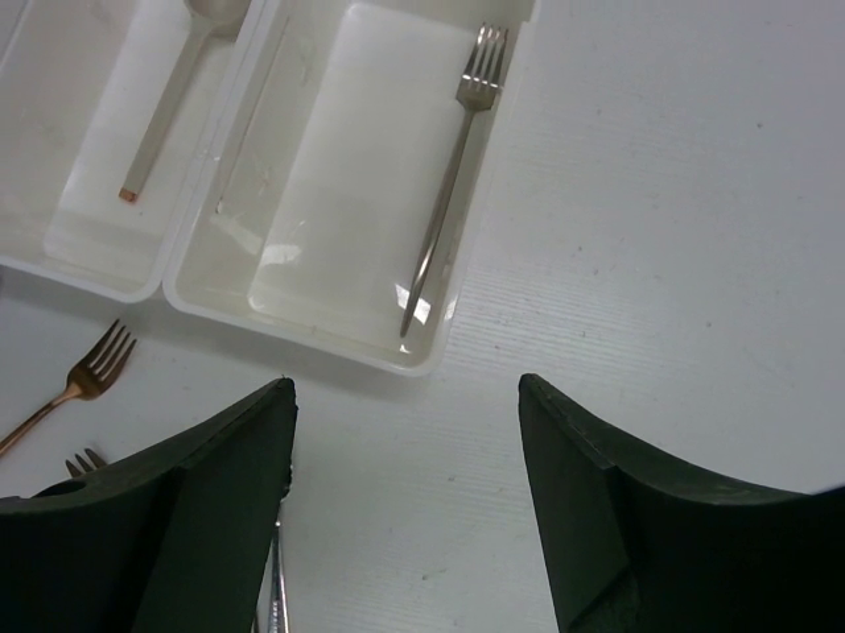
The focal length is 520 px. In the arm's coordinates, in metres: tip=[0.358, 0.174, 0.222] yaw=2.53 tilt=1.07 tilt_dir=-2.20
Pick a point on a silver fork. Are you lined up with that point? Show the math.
Silver fork: pixel (449, 185)
Spot straight below the gripper: (412, 406)
Error right in the picture: about 0.026 m
Error up in the picture: about 0.146 m
Picture right, in the arm's axes = (cos(yaw), sin(yaw)) = (cos(2.53), sin(2.53)) = (-0.819, 0.574)
Picture up, in the arm's axes = (-sin(yaw), cos(yaw)) = (-0.574, -0.819)
Move = error right * picture right + error up * picture up = 0.026 * (-0.819, 0.574) + 0.146 * (-0.574, -0.819) = (-0.105, -0.105) m
Goal = tip + move = (0.358, 0.174) + (-0.105, -0.105) = (0.253, 0.069) m
Length of the move = sqrt((-0.105)^2 + (-0.105)^2) = 0.148 m
Lined up (within 0.02 m)? 0.148 >= 0.02, so no
